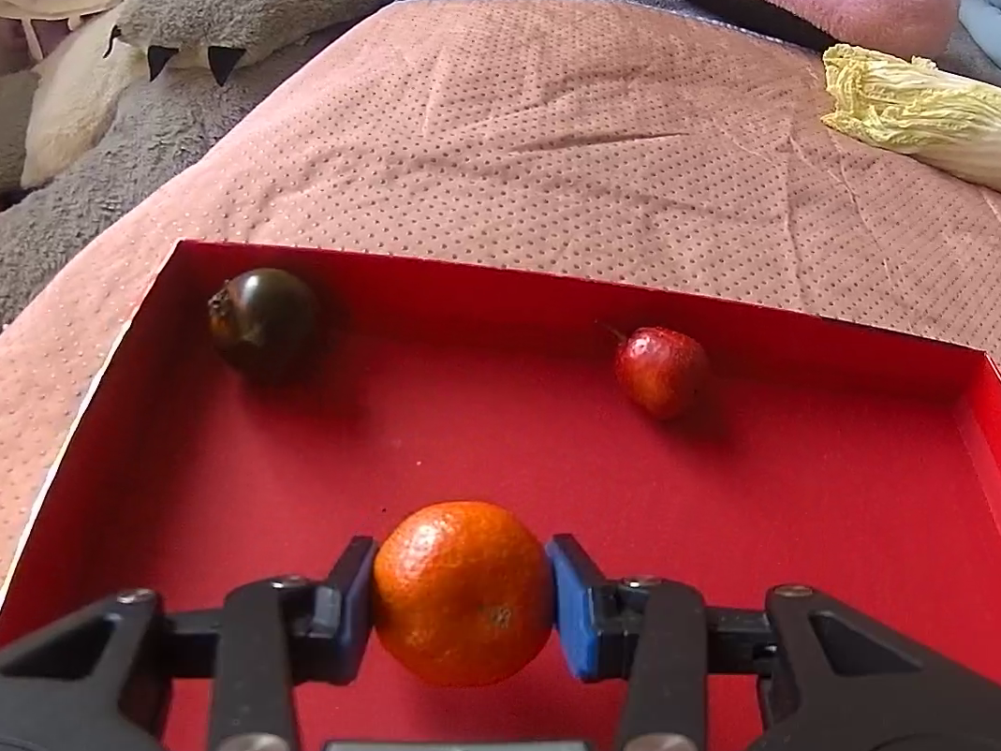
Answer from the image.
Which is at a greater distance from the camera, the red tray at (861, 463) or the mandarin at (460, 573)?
My answer is the red tray.
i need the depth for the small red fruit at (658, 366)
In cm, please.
Its depth is about 22.2 cm.
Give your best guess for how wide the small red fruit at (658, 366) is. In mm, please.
That'd be about 30 mm.
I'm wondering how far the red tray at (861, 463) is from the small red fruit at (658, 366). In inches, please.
Close to 3.7 in.
